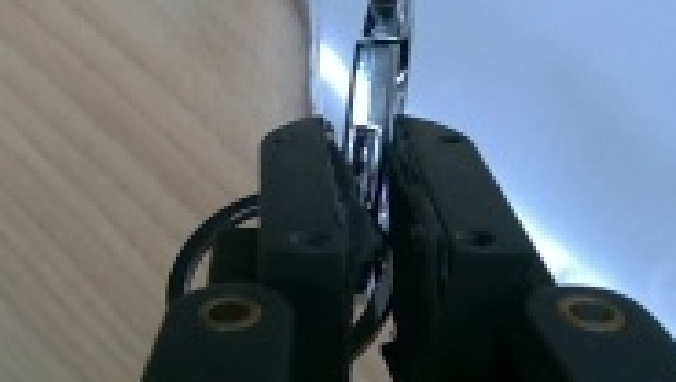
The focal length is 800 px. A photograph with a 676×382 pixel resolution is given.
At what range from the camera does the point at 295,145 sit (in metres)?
0.10

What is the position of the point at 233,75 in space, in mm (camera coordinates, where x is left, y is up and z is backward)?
(32, 35, -239)

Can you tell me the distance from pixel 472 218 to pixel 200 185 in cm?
15.9

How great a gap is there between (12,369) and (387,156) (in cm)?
16.1

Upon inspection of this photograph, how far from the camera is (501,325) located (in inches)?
3.14

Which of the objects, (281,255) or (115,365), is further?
(115,365)

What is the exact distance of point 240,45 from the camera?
0.791 feet

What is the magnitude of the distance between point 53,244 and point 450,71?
0.410ft

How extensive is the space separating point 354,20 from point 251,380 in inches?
7.04

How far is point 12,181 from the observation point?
23.0 cm

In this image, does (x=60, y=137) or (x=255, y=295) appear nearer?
(x=255, y=295)

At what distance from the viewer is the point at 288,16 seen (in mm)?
243

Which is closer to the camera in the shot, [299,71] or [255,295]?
[255,295]

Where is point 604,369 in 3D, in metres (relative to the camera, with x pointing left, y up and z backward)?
(-0.021, -0.014, -0.066)

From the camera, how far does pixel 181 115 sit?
0.776ft

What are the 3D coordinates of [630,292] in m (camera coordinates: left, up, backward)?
(-0.078, -0.027, -0.223)

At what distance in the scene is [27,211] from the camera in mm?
229

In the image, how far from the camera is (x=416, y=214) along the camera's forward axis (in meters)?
0.09

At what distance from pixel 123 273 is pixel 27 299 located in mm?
28

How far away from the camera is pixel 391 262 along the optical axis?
97 millimetres
